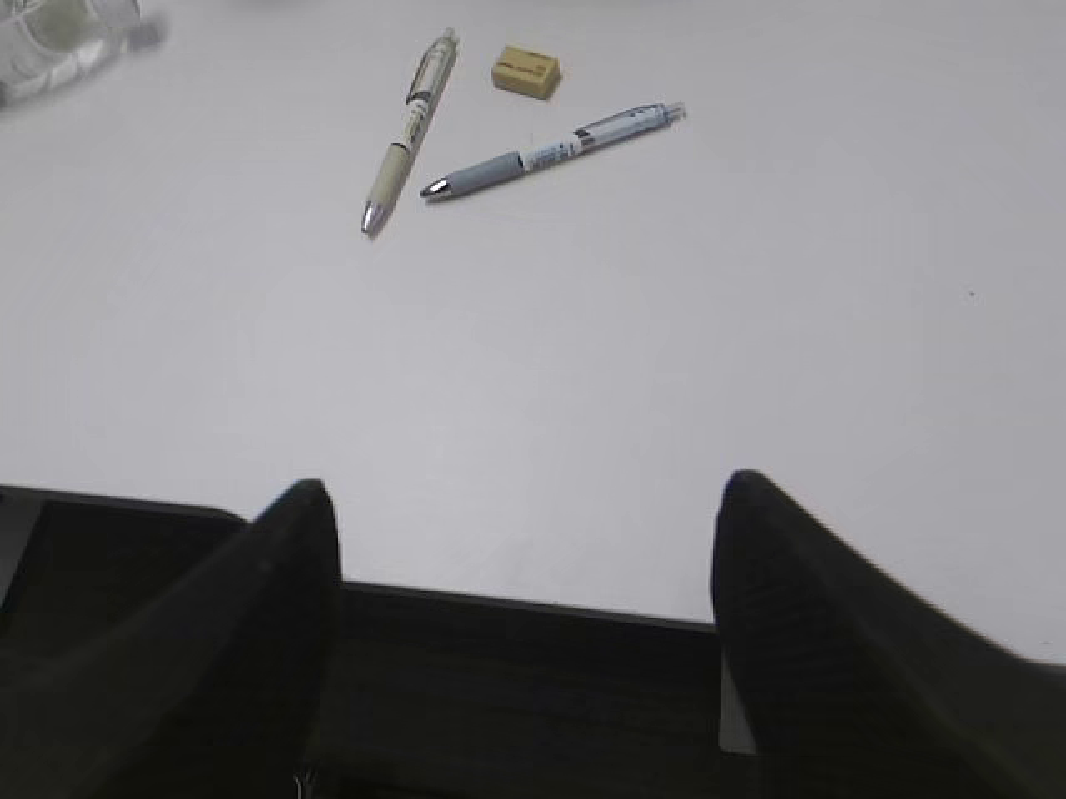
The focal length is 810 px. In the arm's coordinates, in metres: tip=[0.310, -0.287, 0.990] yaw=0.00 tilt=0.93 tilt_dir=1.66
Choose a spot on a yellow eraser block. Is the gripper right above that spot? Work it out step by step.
Yellow eraser block: at (520, 70)
Where the gripper would land: (620, 773)
Offset right in the picture ≈ -0.021 m
Offset up in the picture ≈ 0.314 m
Picture right, in the arm's axes = (cos(yaw), sin(yaw)) = (cos(0.00), sin(0.00)) = (1.000, 0.000)
Picture up, in the arm's axes = (-sin(yaw), cos(yaw)) = (0.000, 1.000)
Move = offset right * picture right + offset up * picture up = -0.021 * (1.000, 0.000) + 0.314 * (0.000, 1.000) = (-0.021, 0.314) m
Target = tip + move = (0.310, -0.287) + (-0.021, 0.314) = (0.289, 0.027) m
Length of the move = sqrt((-0.021)^2 + 0.314^2) = 0.315 m
Lined up (within 0.02 m)? 0.315 >= 0.02, so no
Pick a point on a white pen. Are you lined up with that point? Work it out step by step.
White pen: at (638, 120)
Where the gripper would land: (620, 773)
Offset right in the picture ≈ 0.040 m
Offset up in the picture ≈ 0.275 m
Picture right, in the arm's axes = (cos(yaw), sin(yaw)) = (cos(0.00), sin(0.00)) = (1.000, 0.000)
Picture up, in the arm's axes = (-sin(yaw), cos(yaw)) = (0.000, 1.000)
Move = offset right * picture right + offset up * picture up = 0.040 * (1.000, 0.000) + 0.275 * (0.000, 1.000) = (0.040, 0.275) m
Target = tip + move = (0.310, -0.287) + (0.040, 0.275) = (0.350, -0.012) m
Length of the move = sqrt(0.040^2 + 0.275^2) = 0.278 m
Lined up (within 0.02 m)? 0.278 >= 0.02, so no
